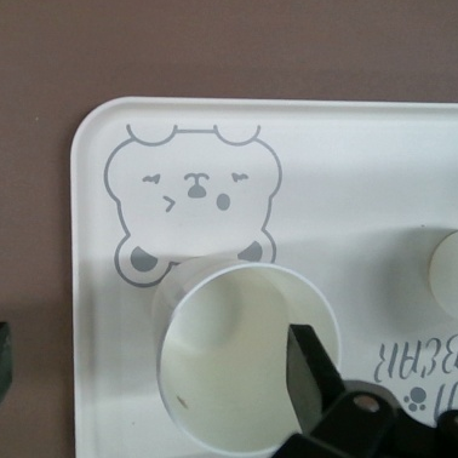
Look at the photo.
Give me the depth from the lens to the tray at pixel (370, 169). roughly 29.0 cm
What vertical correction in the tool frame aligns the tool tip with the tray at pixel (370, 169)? up by 5.3 cm
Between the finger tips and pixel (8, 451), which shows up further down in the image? pixel (8, 451)
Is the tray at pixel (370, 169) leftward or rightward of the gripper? right
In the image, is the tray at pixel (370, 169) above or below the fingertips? above
